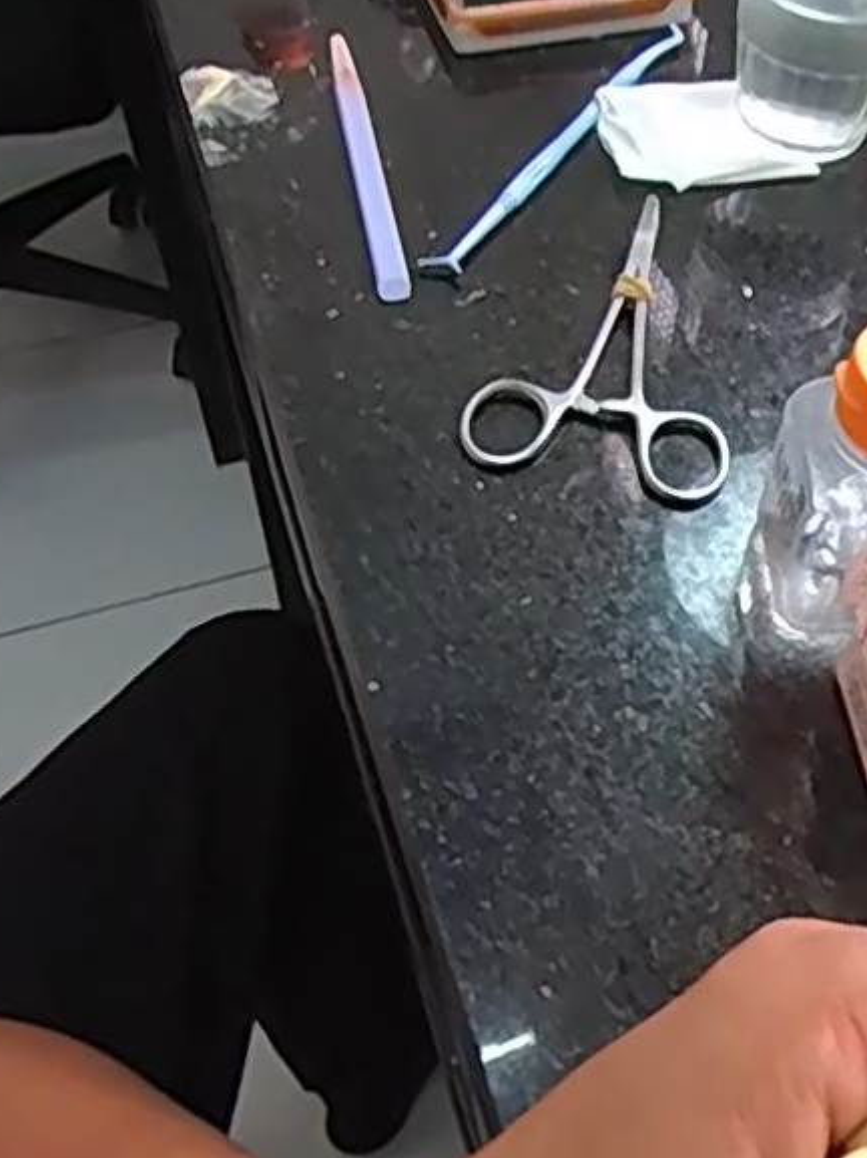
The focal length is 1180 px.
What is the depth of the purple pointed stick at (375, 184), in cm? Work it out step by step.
Edges: (338, 32), (397, 303)
Actual span ≈ 9.1 cm
Span in the image = √((397 − 338)² + (303 − 32)²) = 277 px
Distance from the camera = focal length × actual span ÷ span in the image = 1180 × 9.1 ÷ 277 = 38.8 cm
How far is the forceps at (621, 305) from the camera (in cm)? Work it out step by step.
Edges: (654, 194), (654, 500)
Actual span ≈ 8.8 cm
Span in the image = 500 − 194 = 306 px
Distance from the camera = focal length × actual span ÷ span in the image = 1180 × 8.8 ÷ 306 = 33.9 cm
